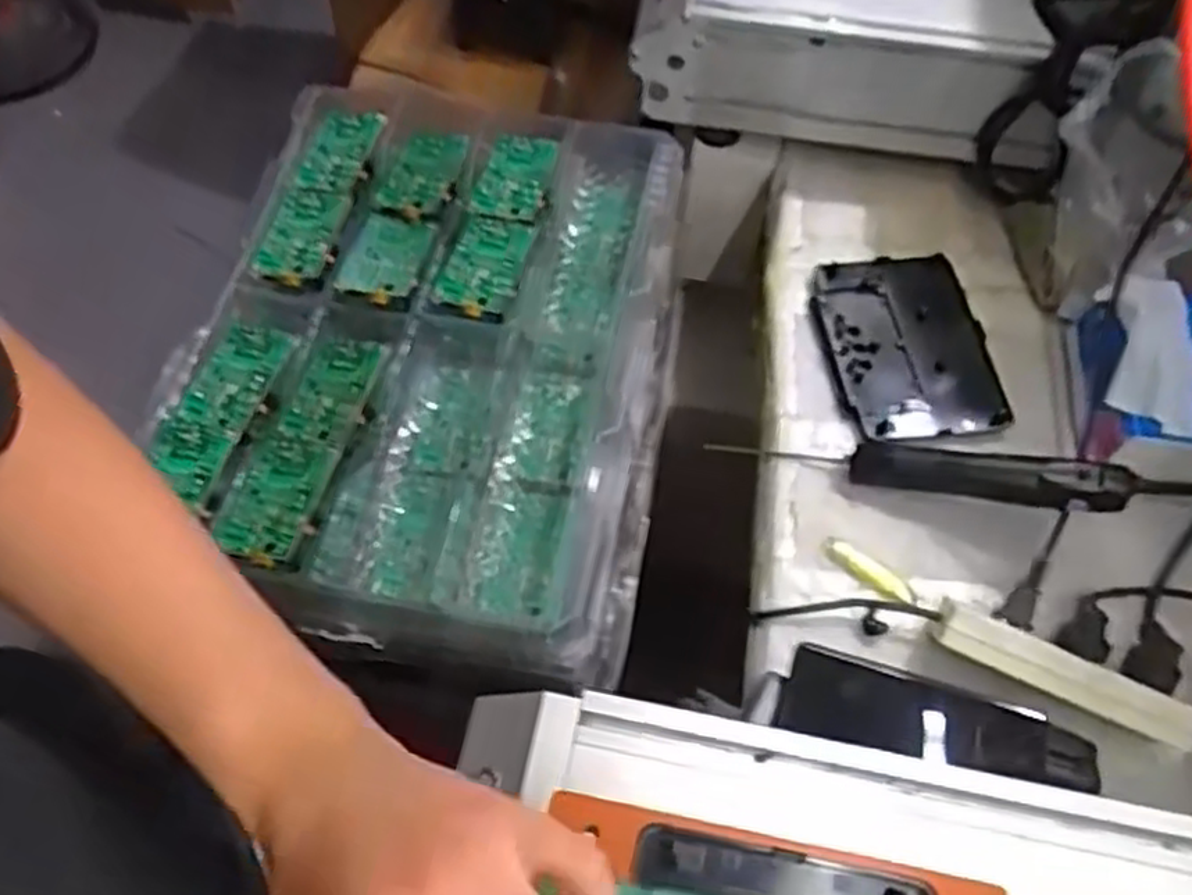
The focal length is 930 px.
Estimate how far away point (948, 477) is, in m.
0.713
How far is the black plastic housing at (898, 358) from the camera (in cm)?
80.2
